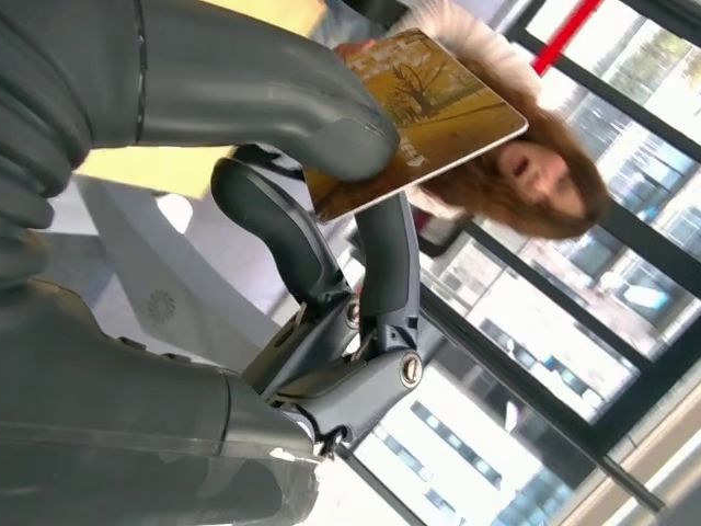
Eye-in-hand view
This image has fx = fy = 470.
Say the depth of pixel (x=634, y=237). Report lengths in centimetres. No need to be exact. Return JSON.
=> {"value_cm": 326}
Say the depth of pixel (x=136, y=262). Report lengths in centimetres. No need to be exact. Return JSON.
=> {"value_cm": 144}
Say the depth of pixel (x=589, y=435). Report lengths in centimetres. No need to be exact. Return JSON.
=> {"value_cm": 333}
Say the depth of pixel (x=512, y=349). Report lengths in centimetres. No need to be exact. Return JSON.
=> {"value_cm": 368}
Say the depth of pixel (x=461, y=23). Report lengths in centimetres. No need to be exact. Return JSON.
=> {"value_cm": 98}
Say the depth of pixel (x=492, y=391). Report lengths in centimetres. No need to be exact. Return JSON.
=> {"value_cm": 377}
